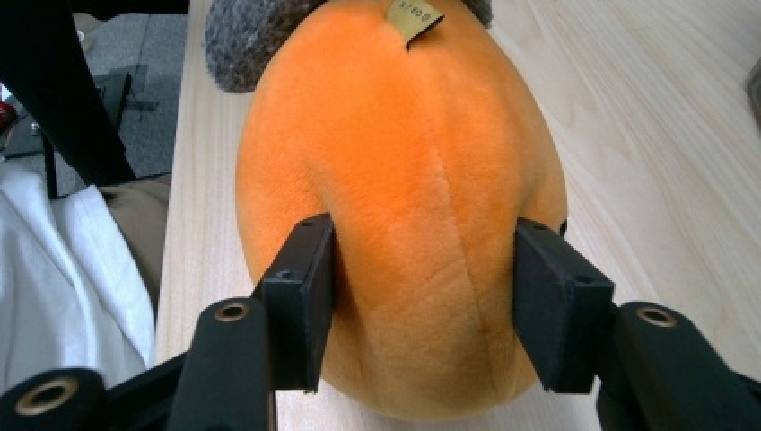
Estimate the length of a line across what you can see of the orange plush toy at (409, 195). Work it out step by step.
Real size ~ 9.7 cm
Edge pixels: (239, 227), (560, 168)
Size in pixels = sqrt((560 - 239)**2 + (227 - 168)**2) = 326 px
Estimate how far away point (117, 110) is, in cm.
119.6
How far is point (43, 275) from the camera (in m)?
0.250
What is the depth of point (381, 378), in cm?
9.1
